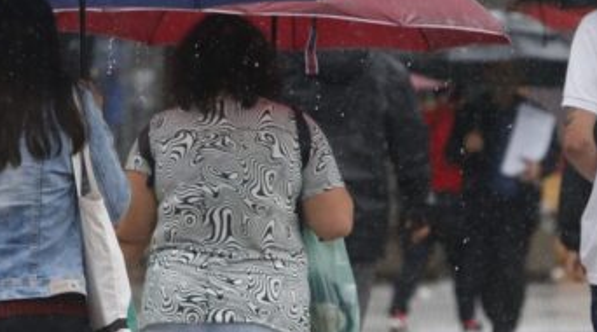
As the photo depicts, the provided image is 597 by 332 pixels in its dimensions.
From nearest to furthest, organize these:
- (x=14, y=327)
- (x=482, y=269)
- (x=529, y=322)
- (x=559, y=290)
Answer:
(x=14, y=327) → (x=482, y=269) → (x=529, y=322) → (x=559, y=290)

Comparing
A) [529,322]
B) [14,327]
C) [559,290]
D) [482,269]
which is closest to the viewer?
[14,327]

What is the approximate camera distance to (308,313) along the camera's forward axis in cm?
1331

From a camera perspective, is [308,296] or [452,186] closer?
[308,296]

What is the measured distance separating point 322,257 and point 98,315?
2.06 metres

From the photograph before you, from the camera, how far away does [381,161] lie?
19.3 metres

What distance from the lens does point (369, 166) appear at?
62.7 ft

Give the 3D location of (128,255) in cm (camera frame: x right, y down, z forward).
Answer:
(-45, 24, 1370)

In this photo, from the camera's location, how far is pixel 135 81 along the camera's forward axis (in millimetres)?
46526

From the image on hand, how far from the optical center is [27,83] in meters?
12.1

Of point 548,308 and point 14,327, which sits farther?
point 548,308

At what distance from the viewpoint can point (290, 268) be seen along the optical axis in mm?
13181

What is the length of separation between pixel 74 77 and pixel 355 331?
7.80ft

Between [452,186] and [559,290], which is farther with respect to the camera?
[559,290]

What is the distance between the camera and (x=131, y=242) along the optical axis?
1350 cm

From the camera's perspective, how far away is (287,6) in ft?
48.8

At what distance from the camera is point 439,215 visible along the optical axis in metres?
32.8

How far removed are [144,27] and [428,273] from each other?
2748 centimetres

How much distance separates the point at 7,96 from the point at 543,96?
22.8m

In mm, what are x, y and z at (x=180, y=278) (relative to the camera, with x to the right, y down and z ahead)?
(-296, 283, 12954)

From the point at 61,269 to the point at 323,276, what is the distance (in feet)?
7.15

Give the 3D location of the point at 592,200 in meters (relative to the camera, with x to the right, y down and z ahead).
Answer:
(0.80, 0.09, 14.08)

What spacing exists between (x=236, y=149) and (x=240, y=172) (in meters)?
0.09
